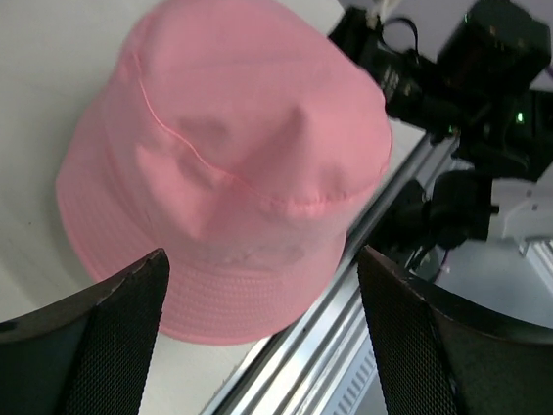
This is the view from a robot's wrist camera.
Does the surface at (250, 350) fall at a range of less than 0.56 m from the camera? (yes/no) Yes
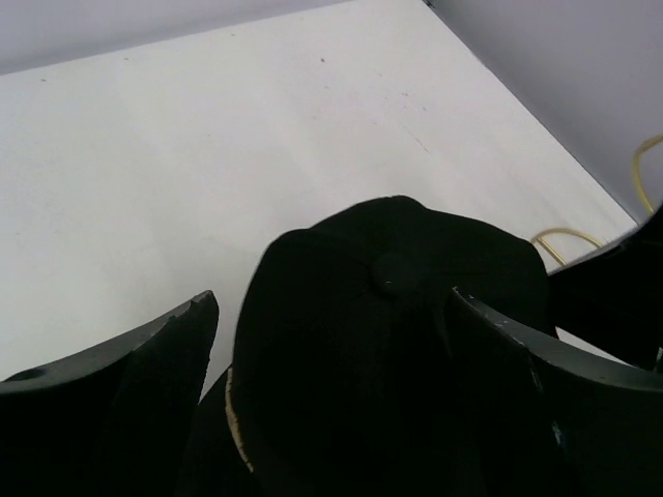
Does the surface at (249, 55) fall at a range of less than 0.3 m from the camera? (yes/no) No
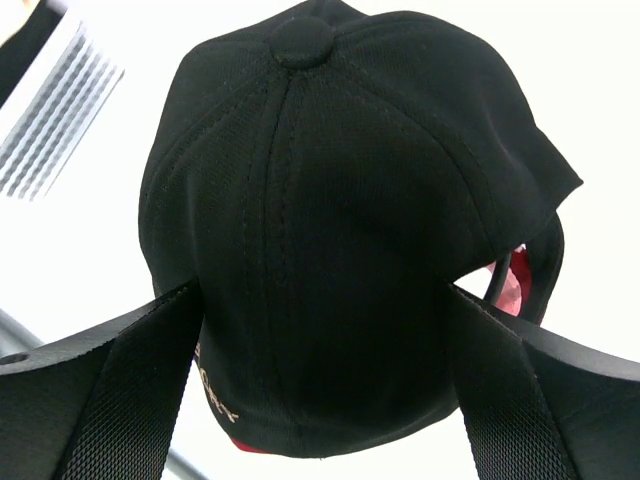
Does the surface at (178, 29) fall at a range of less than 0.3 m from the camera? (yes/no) No
